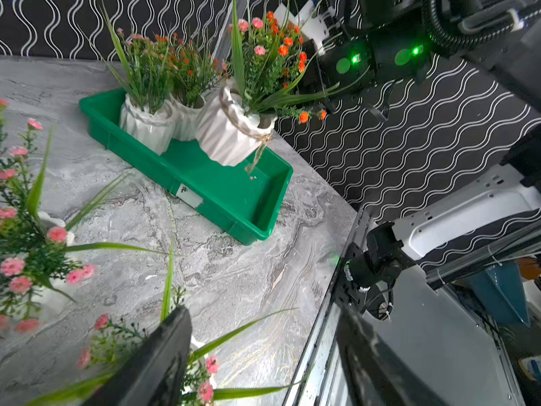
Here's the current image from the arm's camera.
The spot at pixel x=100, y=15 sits 0.49 m from the camera.
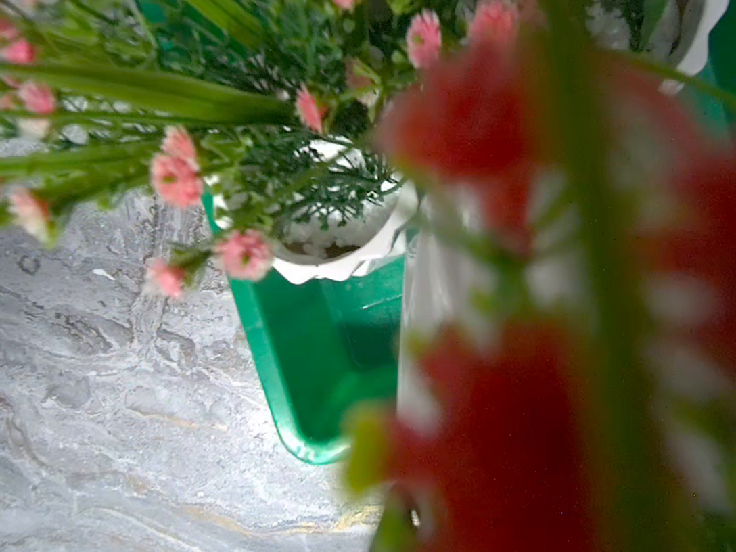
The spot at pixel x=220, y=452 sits 0.29 m from the camera.
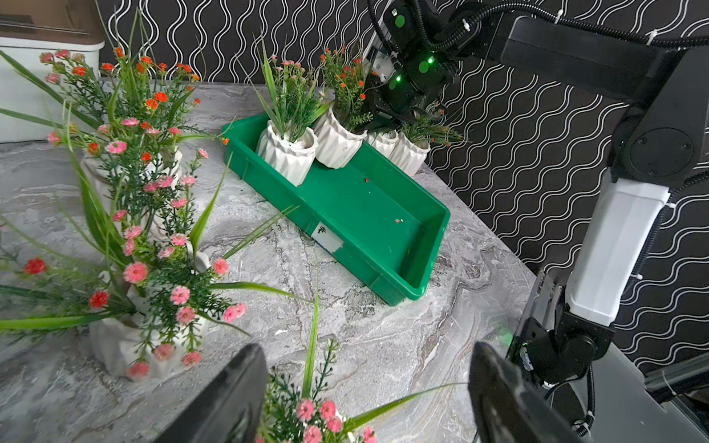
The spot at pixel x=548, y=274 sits 0.75 m from the camera.
